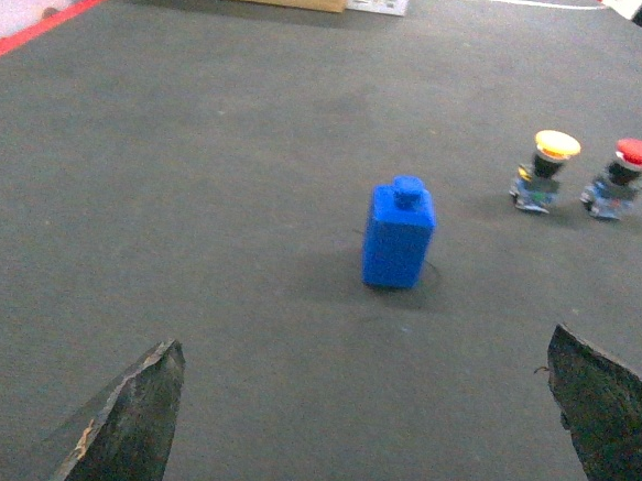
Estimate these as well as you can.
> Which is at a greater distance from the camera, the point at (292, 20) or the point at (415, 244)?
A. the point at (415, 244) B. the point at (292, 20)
B. the point at (292, 20)
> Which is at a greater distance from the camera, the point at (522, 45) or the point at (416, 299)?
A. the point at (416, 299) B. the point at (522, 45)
B. the point at (522, 45)
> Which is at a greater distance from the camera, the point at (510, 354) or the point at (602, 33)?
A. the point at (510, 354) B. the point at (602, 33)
B. the point at (602, 33)
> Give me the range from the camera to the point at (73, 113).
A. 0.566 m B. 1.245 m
A. 0.566 m
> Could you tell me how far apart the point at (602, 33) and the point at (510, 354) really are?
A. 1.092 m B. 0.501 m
A. 1.092 m
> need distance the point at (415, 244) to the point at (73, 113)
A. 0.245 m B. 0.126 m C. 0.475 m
C. 0.475 m
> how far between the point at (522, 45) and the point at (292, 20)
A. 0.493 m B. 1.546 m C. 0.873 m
A. 0.493 m
